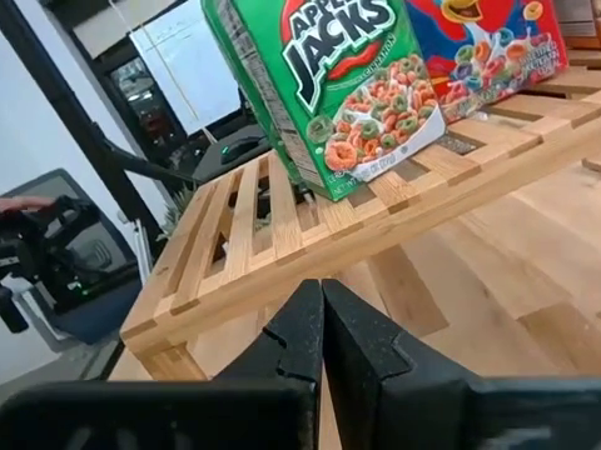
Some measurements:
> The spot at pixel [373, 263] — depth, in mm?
480 mm
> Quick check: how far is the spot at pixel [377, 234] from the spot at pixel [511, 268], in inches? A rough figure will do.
10 in
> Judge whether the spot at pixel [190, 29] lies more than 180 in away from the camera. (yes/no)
No
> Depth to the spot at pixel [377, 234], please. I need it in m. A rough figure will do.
0.18 m
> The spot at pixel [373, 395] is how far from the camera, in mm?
63 mm
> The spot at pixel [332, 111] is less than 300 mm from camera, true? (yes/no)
Yes
